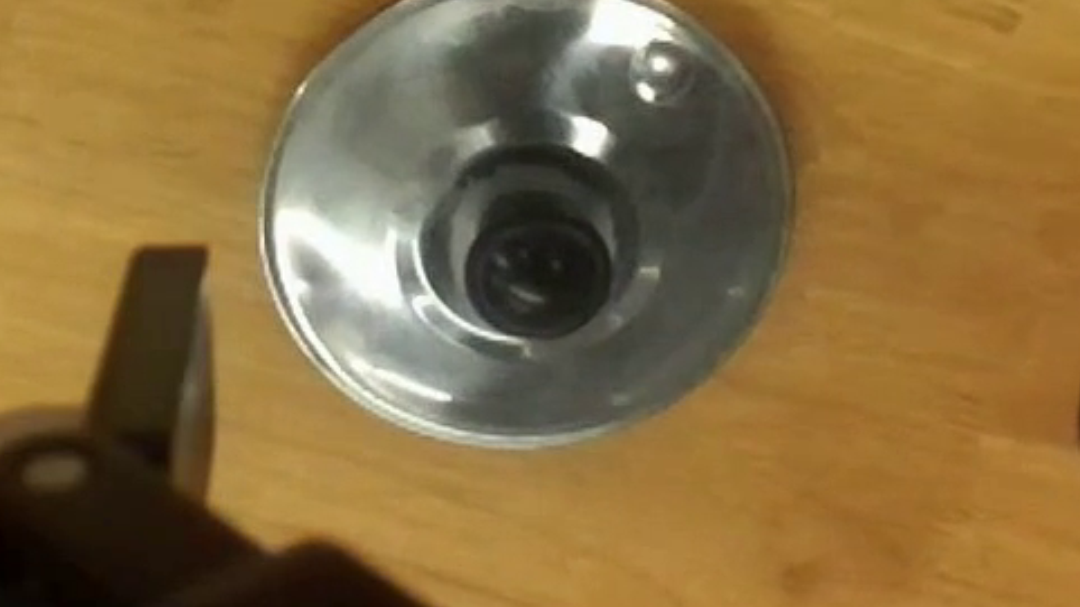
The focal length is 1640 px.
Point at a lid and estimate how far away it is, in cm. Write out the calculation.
Location: (527, 184)
Edges: (263, 206), (792, 206)
Size in pixels = 792 − 263 = 529 px
Real size ≈ 9.6 cm
Depth = focal length × real size / size in pixels = 1640 × 9.6 / 529 = 29.8 cm
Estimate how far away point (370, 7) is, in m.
0.293
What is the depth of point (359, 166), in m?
0.297
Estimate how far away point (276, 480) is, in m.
0.328
